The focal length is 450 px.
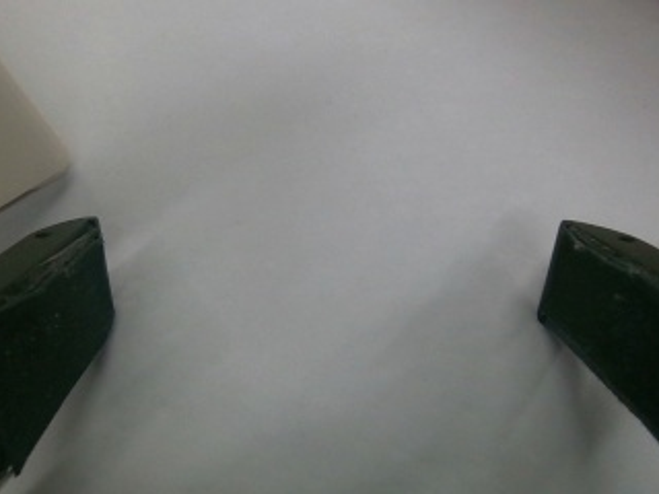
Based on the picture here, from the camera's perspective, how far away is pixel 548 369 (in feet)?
0.295

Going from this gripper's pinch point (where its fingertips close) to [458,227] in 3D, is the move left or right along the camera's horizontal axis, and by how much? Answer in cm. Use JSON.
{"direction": "right", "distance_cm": 3.0}

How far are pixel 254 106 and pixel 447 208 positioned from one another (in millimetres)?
58

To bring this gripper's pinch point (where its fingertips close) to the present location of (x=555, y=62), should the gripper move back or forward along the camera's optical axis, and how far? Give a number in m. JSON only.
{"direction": "forward", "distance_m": 0.025}

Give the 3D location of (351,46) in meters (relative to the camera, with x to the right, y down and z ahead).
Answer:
(0.006, -0.059, 0.131)

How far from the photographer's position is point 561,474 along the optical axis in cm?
8.3

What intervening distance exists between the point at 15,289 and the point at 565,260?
3.54 inches

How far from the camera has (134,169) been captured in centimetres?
10.7

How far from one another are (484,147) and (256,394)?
0.282ft

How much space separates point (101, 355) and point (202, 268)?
2.8cm

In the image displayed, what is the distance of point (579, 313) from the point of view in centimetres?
8.3

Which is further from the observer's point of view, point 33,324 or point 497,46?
point 497,46

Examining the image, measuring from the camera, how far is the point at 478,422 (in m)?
0.092

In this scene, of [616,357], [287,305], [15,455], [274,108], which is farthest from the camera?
[274,108]

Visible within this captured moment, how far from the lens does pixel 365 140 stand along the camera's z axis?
0.119 m

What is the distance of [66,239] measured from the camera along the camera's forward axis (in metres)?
0.070

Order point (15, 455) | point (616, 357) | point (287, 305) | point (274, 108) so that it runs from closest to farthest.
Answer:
point (15, 455)
point (616, 357)
point (287, 305)
point (274, 108)

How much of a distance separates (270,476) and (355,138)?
8.2 cm

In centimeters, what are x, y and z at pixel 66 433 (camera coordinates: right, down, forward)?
(-4.6, 3.3, 7.4)

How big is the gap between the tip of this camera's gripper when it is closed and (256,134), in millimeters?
38

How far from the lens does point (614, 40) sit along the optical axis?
0.470 feet

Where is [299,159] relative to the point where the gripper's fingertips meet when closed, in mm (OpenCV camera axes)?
(-9, -24, 2)

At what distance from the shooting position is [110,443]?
76 mm

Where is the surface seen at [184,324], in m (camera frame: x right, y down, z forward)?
(-0.030, 0.016, 0.091)

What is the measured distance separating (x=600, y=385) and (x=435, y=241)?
4.4 centimetres

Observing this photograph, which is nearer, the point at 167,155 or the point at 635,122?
the point at 167,155

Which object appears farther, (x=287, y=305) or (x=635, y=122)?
(x=635, y=122)
